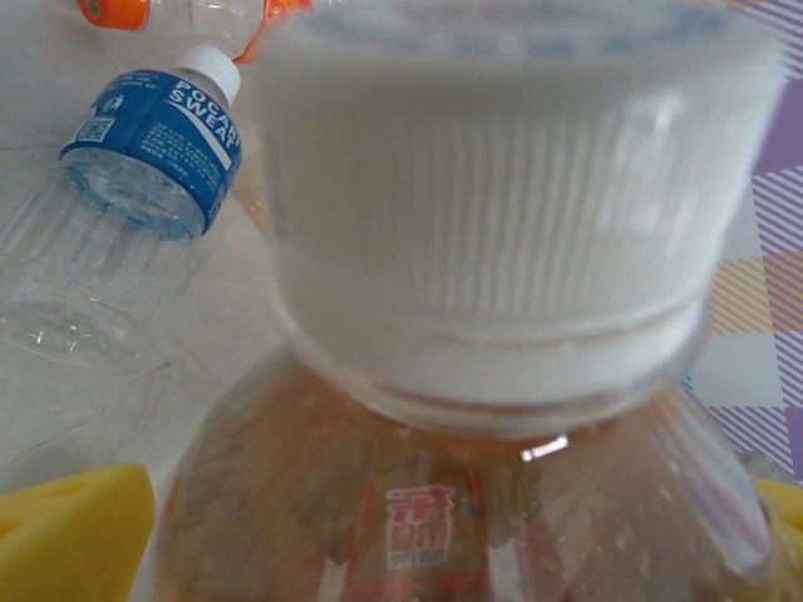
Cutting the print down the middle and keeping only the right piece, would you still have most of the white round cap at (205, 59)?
No
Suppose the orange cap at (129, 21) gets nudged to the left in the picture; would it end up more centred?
No
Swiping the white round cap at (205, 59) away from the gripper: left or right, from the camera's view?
Left
